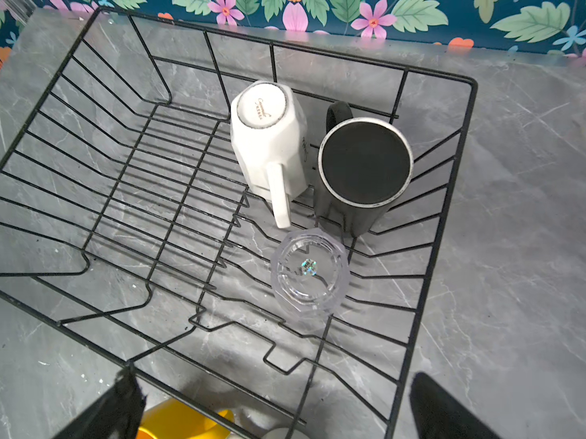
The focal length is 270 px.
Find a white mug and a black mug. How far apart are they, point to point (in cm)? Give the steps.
White mug: at (267, 114), depth ~ 23.7 cm
Black mug: at (364, 158), depth ~ 23.0 cm
Gap in the image plane ~ 9.0 cm
Depth gap = 23.7 - 23.0 = 0.7 cm
Distance = sqrt(gap in the image plane**2 + depth gap**2) = sqrt(9.0**2 + 0.7**2) = 9.0 cm
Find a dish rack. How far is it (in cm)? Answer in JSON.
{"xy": [128, 218], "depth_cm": 39.3}
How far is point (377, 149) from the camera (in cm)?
23.1
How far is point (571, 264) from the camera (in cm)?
29.6
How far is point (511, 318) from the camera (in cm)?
29.1
